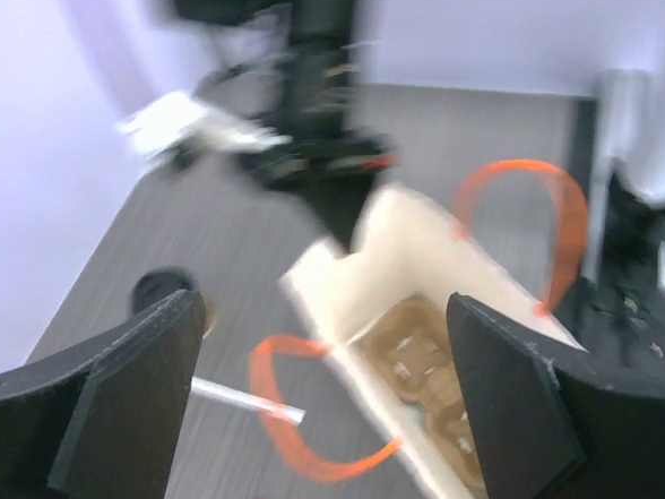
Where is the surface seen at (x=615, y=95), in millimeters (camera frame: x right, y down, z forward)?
(439, -238, 678)

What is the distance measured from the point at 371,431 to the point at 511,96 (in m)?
0.569

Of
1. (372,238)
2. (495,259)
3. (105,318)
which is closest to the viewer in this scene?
(372,238)

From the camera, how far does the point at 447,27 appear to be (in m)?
0.704

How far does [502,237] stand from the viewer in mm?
606

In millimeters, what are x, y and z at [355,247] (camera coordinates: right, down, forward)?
(19, -2, 367)

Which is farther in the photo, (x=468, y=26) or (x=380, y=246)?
(x=468, y=26)

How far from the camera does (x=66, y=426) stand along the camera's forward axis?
0.073 metres

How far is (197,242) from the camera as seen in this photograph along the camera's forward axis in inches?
28.39

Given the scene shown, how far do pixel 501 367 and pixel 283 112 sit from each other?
218 mm

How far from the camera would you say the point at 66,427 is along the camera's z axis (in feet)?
0.239

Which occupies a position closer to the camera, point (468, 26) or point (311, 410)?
point (311, 410)

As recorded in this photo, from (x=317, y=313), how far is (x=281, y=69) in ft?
0.635

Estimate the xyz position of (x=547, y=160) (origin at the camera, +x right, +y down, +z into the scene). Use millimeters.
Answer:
(319, -132, 652)

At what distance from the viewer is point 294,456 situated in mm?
525

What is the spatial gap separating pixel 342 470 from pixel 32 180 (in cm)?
57.7

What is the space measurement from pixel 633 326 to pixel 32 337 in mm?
826

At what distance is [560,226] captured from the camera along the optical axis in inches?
23.44

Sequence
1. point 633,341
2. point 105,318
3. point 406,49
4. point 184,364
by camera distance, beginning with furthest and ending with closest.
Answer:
point 406,49 → point 105,318 → point 633,341 → point 184,364

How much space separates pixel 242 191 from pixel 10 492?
0.710 metres

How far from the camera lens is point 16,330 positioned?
2.134 ft

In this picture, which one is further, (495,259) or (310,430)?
(495,259)

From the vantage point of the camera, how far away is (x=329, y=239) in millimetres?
347
